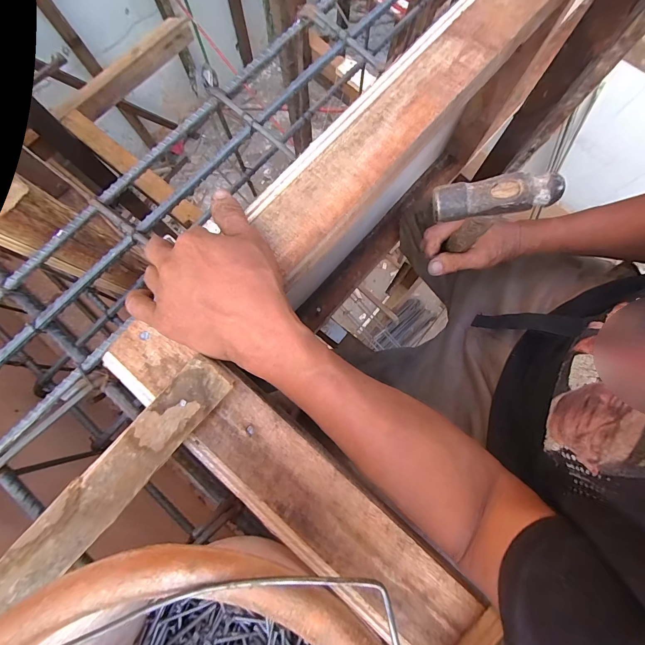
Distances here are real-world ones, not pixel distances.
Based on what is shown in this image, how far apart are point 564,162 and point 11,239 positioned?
2.672 meters

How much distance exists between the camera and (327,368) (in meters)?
0.241

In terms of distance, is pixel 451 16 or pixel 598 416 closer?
pixel 598 416

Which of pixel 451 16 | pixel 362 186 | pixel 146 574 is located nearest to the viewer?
pixel 146 574

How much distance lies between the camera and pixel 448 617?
0.791ft

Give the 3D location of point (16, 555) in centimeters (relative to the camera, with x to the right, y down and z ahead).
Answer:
(-22.4, 17.1, 24.3)

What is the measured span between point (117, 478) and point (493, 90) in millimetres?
721

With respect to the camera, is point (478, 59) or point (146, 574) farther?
point (478, 59)

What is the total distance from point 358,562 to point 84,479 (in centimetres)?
21.4

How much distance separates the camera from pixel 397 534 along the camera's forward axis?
0.819 ft

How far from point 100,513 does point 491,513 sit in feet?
0.938

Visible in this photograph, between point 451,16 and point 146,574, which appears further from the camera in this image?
point 451,16

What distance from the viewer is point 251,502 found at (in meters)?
0.260

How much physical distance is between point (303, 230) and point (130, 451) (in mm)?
223

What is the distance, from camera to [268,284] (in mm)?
243

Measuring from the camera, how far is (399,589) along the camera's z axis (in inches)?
9.58

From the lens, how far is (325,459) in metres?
0.260

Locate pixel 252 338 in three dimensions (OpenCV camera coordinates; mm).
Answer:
(-49, 11, 235)

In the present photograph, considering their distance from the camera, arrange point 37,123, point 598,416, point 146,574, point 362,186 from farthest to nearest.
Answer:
point 37,123
point 362,186
point 598,416
point 146,574

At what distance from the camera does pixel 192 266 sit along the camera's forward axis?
0.237 meters

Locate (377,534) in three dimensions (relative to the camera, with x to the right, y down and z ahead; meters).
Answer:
(0.041, 0.160, 0.250)

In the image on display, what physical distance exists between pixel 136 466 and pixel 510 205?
0.322 m

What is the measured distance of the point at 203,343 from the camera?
0.251 metres
